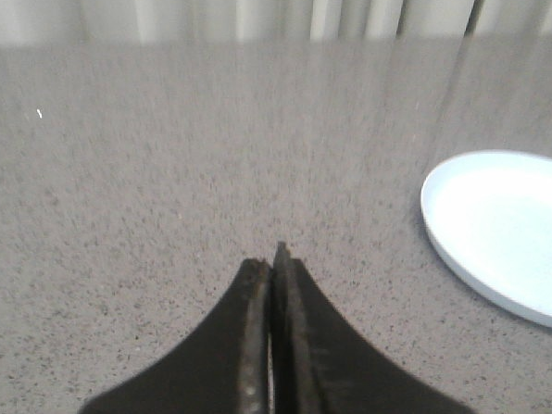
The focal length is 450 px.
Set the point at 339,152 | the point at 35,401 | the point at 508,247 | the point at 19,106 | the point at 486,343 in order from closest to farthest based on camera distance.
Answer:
the point at 35,401, the point at 486,343, the point at 508,247, the point at 339,152, the point at 19,106

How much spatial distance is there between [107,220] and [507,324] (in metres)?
0.29

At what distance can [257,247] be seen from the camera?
33.3cm

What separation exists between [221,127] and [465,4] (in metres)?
0.45

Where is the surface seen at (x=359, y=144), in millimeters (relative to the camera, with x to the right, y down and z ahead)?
(83, -61, 447)

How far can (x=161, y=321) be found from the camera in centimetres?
28.2

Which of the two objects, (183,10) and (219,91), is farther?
(183,10)

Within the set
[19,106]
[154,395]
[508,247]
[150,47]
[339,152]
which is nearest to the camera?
[154,395]

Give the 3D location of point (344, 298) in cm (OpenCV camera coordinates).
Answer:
(4.5, 6.0, 30.2)

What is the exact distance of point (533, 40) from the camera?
27.27 inches

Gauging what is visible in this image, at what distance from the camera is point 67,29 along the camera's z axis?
1.967 feet

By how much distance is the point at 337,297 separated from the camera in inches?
11.92

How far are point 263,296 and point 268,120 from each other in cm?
39.1

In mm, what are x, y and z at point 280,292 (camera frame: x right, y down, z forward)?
(1, 20, 109)

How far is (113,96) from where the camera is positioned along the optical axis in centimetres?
49.7

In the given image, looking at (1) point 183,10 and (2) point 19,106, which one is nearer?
(2) point 19,106

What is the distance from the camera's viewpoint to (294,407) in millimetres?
77

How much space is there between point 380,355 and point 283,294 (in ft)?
0.10

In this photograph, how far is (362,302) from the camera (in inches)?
11.86

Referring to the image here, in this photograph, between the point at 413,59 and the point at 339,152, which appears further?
the point at 413,59

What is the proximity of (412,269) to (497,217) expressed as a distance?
0.329ft

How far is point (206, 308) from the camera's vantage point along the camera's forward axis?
29.1 cm

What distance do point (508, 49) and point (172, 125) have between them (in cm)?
50.9
